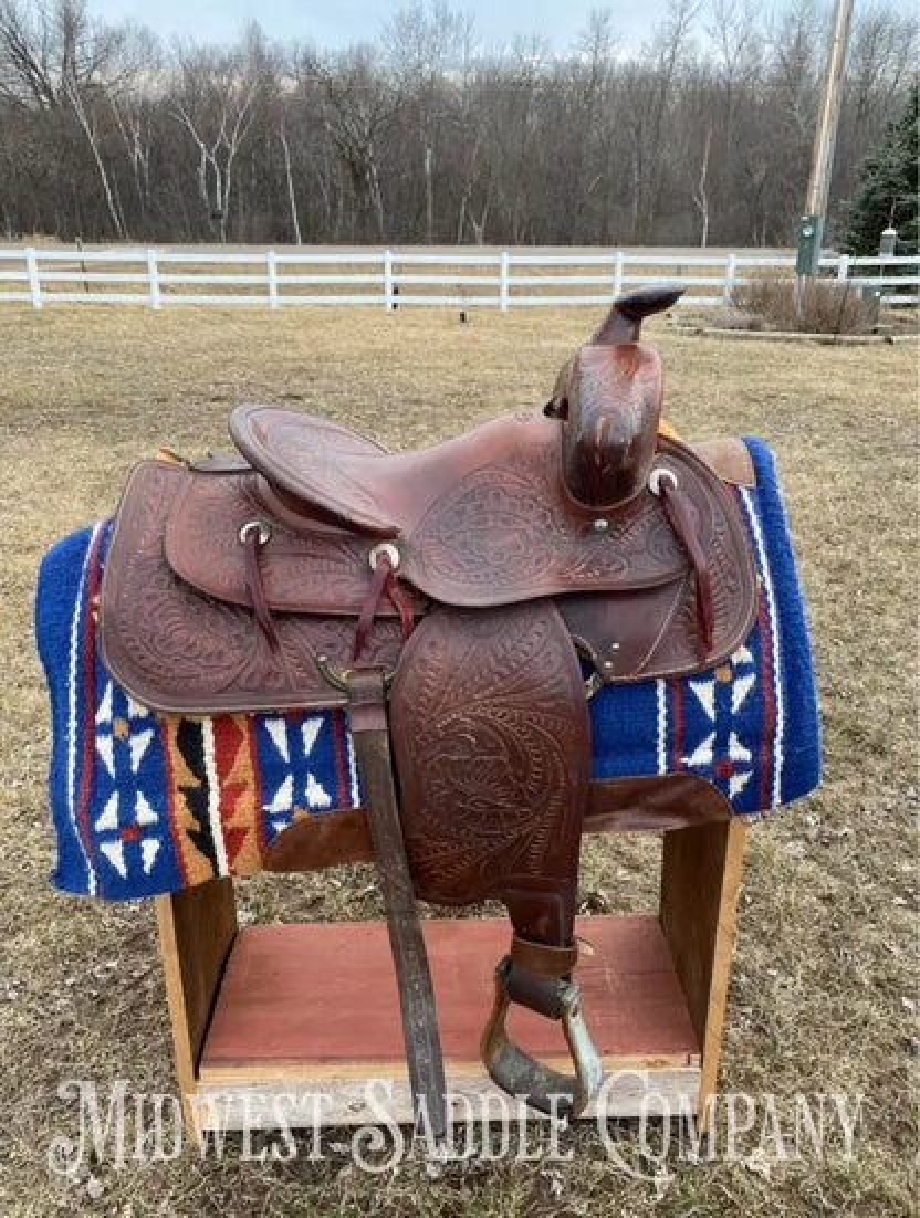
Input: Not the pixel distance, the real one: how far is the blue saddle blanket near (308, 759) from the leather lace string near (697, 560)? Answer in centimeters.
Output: 42.3 cm
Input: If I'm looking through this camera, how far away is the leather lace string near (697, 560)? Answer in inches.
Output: 45.1 in
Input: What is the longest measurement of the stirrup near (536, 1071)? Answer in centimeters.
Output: 17.5 cm
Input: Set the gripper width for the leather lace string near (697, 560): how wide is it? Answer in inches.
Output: 0.6 in
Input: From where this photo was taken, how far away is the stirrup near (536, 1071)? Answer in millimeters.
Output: 1262 mm
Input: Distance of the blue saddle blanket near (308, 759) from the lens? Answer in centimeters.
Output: 116.4 cm
